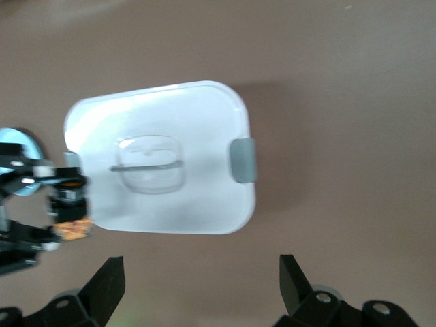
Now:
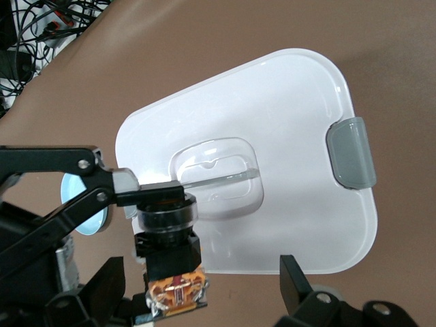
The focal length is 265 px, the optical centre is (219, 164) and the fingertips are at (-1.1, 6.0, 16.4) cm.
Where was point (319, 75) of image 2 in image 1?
[227, 104]
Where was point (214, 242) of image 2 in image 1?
[144, 209]
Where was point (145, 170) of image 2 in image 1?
[94, 150]
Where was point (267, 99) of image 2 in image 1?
[192, 114]
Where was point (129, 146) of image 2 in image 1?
[80, 127]
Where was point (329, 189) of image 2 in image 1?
[225, 181]
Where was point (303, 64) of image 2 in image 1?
[217, 94]
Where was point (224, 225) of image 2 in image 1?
[153, 197]
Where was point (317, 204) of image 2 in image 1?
[217, 190]
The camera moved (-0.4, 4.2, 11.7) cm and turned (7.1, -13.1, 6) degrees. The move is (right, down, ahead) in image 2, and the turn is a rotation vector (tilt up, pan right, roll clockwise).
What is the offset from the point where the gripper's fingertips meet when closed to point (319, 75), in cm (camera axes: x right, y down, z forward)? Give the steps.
Match in image 1: (227, 104)
Lens distortion: small
Corrected for the turn = (227, 104) rotated by (-7.1, 13.1, -6) degrees = (284, 133)
Parallax in y = 133 − 75 = 58 px
Pixels from centre = 133 − 164 = -31 px
Depth = (focal length × move down − pixels from centre × move ahead) / parallax = (265 × 4.2 − (-31) × 11.7) / 58 = (1113 − (-362.7)) / 58 = 1475.7 / 58 = 25.4 cm
Right of the camera = (x − centre x) × depth / focal length = (319 − 219) × 25.4 / 265 = 9.6 cm
Down from the camera = (y − centre y) × depth / focal length = (75 − 164) × 25.4 / 265 = -8.5 cm
From the fingertips = (right, down, depth) − fingertips = (9.6, -8.5, 25.4) − (-1.1, 6.0, 16.4) = (10.7, -14.5, 9.0) cm
Between the fingers? no
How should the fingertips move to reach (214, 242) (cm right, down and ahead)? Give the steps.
Match in image 1: (144, 209)
Lens distortion: small
Corrected for the turn = (144, 209) rotated by (-7.1, 13.1, -6) degrees = (212, 246)
Parallax in y = 246 − 242 = 4 px, too small to triangulate
Depth ≈ 33.0 cm
Right of the camera = (x − centre x) × depth / focal length = (214 − 219) × 33.0 / 265 = -0.6 cm
Down from the camera = (y − centre y) × depth / focal length = (242 − 164) × 33.0 / 265 = 9.7 cm
From the fingertips = (right, down, depth) − fingertips = (-0.6, 9.7, 33.0) − (-1.1, 6.0, 16.4) = (0.5, 3.7, 16.6) cm
Between the fingers? no
